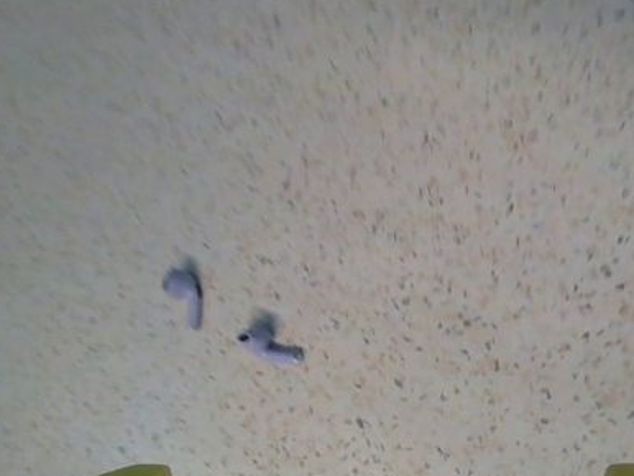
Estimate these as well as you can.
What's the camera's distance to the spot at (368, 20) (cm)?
30.0

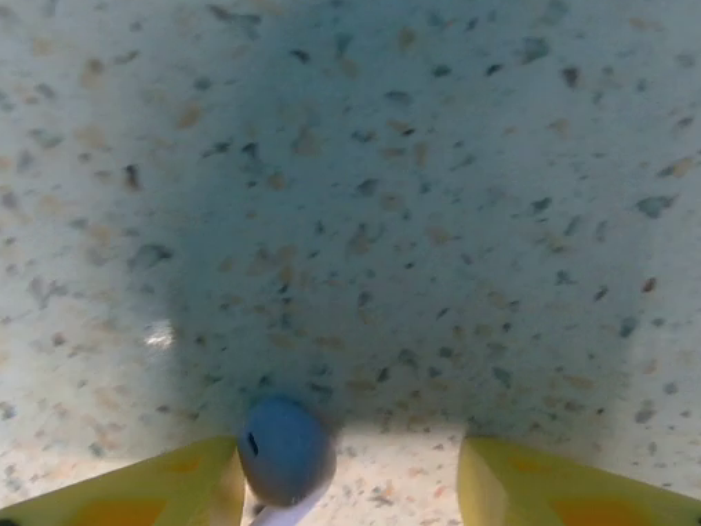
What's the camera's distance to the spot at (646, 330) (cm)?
7.9

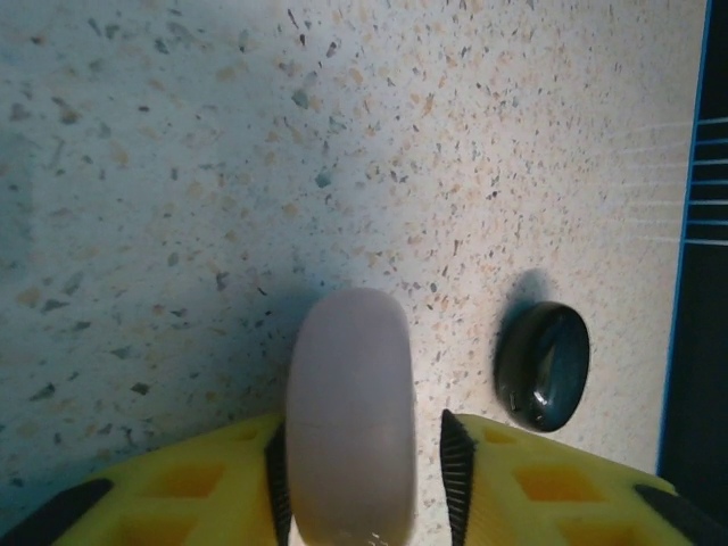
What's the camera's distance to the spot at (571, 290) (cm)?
20.8

